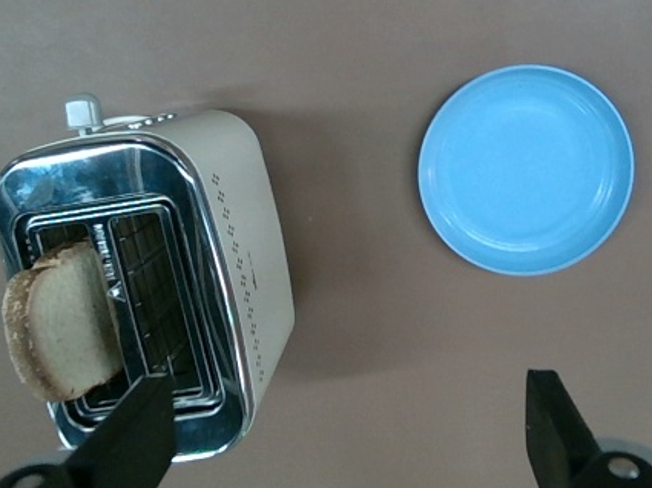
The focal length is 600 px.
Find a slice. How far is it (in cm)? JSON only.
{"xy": [60, 332], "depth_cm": 39.1}
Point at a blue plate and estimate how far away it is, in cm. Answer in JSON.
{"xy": [525, 171], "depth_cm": 56.6}
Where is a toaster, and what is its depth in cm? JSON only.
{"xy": [166, 191], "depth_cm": 39.7}
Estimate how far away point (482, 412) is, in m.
0.62
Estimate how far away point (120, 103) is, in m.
0.57
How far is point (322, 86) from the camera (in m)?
0.56
